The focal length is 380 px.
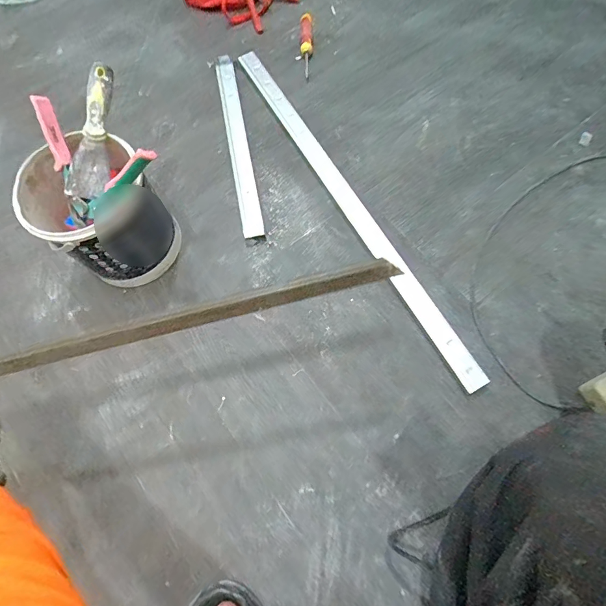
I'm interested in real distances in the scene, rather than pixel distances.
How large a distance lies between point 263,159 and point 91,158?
323 mm

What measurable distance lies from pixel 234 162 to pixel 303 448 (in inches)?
21.79

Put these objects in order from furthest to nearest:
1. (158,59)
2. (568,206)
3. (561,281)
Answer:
1. (158,59)
2. (568,206)
3. (561,281)

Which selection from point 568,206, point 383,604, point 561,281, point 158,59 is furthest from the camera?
point 158,59

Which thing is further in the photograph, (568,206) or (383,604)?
(568,206)

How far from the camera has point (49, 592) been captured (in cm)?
29.0

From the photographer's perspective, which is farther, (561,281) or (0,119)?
(0,119)

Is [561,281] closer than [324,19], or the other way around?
[561,281]

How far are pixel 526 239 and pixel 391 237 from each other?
294 mm

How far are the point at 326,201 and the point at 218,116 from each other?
0.310 metres

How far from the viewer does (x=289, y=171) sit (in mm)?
757

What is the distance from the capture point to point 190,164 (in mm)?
776

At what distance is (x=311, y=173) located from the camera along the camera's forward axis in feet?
2.458

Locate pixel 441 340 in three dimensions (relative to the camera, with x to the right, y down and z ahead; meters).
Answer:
(0.229, 0.062, 0.625)

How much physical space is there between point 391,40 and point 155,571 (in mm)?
1167

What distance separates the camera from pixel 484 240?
70.4cm

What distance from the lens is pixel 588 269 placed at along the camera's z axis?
672 millimetres

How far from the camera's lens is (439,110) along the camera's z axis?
797 millimetres

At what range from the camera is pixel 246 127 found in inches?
30.91

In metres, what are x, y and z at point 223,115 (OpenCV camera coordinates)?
(-0.168, -0.398, 0.800)

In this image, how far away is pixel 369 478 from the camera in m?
0.575

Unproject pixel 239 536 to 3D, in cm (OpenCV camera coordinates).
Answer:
(-9.4, 34.5, 55.6)

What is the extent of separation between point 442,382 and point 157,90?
33.89 inches
